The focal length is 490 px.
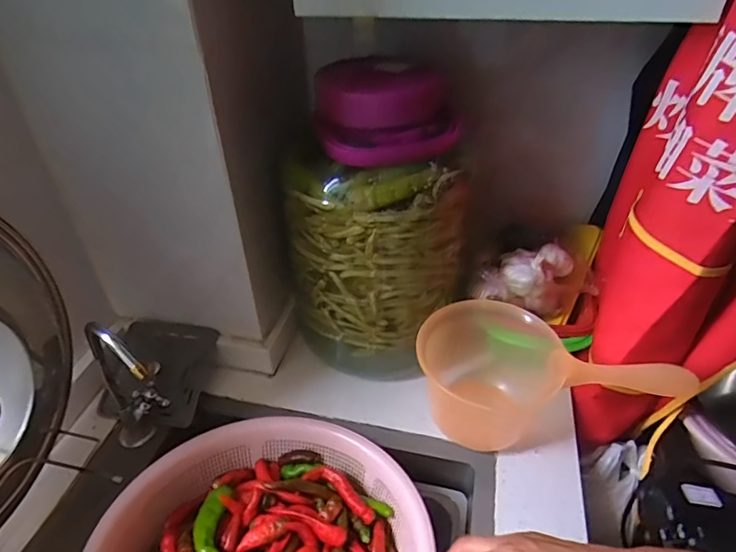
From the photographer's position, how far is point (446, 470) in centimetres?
58.4

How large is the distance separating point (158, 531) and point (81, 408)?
0.18 metres

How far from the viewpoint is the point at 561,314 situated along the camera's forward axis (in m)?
0.63

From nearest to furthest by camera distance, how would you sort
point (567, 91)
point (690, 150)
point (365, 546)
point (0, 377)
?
1. point (690, 150)
2. point (0, 377)
3. point (365, 546)
4. point (567, 91)

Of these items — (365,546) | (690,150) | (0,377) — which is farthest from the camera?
(365,546)

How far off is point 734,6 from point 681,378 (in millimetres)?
330

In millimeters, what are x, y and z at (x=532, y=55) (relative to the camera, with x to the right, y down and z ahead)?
(164, -219, 486)

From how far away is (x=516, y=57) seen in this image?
492 mm

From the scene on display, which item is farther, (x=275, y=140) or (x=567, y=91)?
(x=567, y=91)

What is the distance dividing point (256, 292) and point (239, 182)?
6.06 inches

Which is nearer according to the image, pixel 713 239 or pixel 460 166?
pixel 713 239

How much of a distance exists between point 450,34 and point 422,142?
10.0 centimetres

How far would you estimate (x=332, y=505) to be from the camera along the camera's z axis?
525mm

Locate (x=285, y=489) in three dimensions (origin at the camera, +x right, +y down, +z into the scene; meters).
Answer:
(-0.090, 0.231, 0.530)

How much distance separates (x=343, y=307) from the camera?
0.56 m

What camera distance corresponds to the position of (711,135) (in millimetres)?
394

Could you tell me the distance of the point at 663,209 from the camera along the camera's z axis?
1.468 ft

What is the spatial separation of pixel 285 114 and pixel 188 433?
39.1 centimetres

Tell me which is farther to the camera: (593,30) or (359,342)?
(359,342)

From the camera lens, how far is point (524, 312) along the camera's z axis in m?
0.58

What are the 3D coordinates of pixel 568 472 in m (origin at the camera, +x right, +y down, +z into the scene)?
(0.227, 0.223, 0.555)

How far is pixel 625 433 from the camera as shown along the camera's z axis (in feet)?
2.04

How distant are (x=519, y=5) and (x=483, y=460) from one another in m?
0.47
